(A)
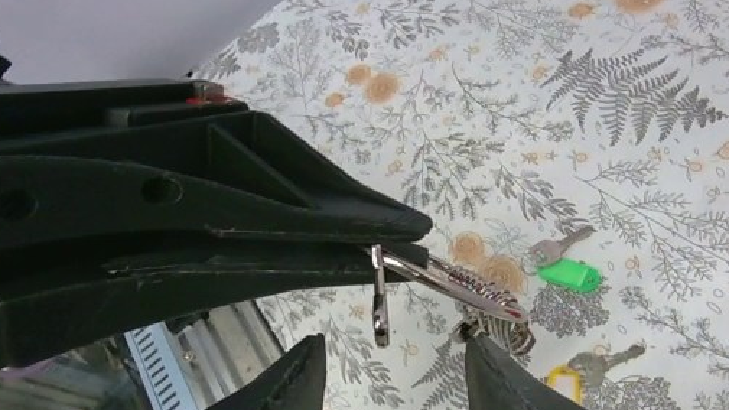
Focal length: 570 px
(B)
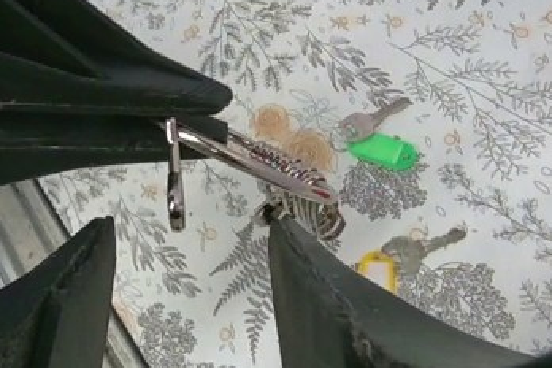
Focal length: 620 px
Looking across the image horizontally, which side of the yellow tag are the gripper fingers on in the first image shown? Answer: left
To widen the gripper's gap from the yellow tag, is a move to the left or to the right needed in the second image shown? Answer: left
